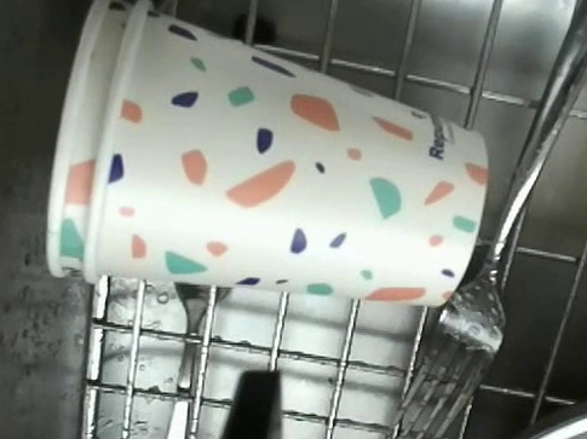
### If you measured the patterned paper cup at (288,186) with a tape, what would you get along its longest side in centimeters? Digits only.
11.1

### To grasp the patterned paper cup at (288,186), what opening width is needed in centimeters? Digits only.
6.5

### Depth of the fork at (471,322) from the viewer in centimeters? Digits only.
34.1

